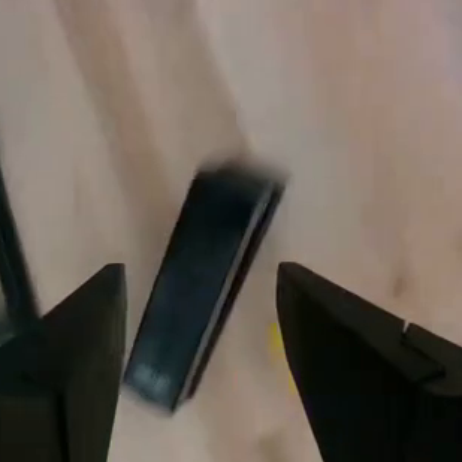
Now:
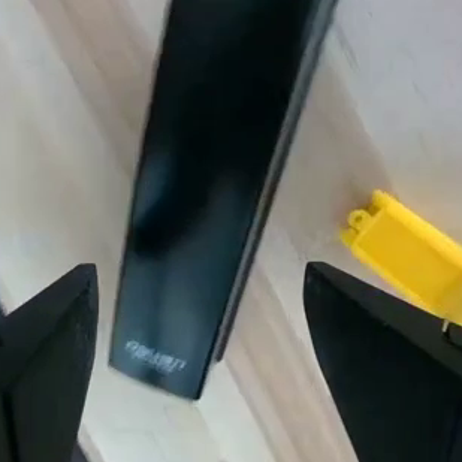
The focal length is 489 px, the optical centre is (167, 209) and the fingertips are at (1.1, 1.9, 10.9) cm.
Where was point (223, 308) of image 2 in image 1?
[196, 348]
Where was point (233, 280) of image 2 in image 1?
[205, 330]
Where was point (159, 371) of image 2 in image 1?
[153, 392]
